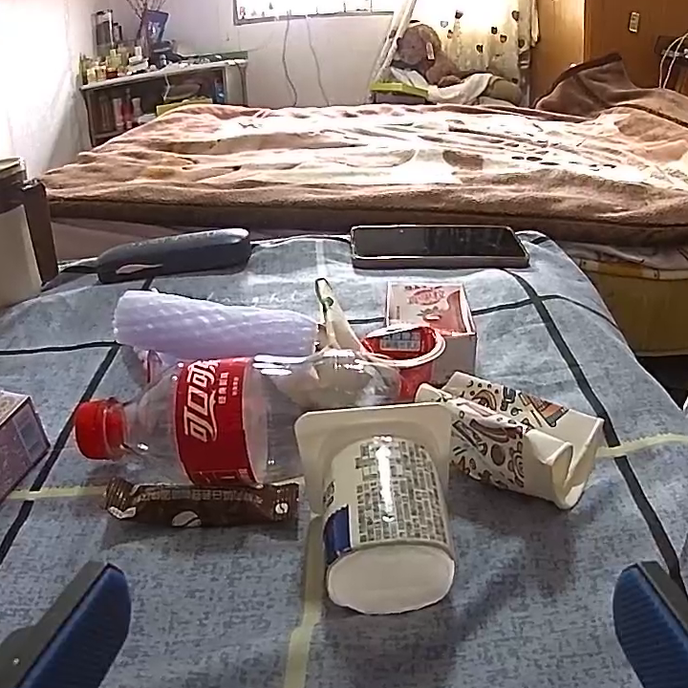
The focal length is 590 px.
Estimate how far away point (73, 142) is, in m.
2.203
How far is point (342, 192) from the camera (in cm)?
91.0
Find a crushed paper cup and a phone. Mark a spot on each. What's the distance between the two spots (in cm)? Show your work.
Crushed paper cup: at (511, 441), depth ≈ 24.1 cm
Phone: at (439, 245), depth ≈ 52.5 cm
Difference in the image plane ≈ 15.9 cm
Depth difference = 52.5 − 24.1 = 28.4 cm
Straight-line distance = √(difference in the image plane² + depth difference²) = √(15.9² + 28.4²) = 32.5 cm
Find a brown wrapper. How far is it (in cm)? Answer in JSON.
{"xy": [201, 501], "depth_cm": 25.4}
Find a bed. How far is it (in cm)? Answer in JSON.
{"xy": [455, 169], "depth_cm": 109.7}
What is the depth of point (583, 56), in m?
1.902
